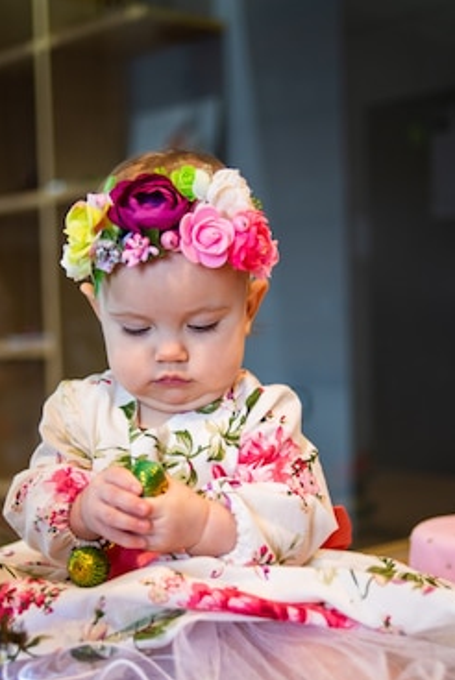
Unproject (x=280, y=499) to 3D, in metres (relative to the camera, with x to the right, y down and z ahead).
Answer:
(0.05, 0.16, 1.11)

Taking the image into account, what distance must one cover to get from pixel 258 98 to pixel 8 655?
2.99 metres

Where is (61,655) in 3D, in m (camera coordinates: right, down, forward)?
(-0.15, 0.29, 0.99)

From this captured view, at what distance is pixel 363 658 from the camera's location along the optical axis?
963mm

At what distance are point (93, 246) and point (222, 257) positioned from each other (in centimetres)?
14

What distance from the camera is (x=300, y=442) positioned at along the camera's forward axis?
47.7 inches

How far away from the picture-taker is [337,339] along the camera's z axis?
3.65 m

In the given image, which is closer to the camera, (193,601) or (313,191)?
(193,601)

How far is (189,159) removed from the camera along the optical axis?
4.10ft

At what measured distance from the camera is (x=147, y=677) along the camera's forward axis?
956mm

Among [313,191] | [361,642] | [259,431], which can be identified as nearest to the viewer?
[361,642]

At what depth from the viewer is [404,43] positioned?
3690 mm

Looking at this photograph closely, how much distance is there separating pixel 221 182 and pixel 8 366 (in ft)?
9.17

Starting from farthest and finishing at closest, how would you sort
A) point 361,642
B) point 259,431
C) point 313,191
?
1. point 313,191
2. point 259,431
3. point 361,642

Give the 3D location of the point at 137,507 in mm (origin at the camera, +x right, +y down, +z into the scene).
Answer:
(-85, 159, 1030)

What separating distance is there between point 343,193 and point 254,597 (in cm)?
277

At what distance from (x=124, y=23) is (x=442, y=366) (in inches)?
61.3

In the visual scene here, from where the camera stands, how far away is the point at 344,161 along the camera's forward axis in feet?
12.0

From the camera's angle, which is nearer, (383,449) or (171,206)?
(171,206)

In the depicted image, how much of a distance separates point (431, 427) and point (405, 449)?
12cm

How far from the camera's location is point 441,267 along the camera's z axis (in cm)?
379

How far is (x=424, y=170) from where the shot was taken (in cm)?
377
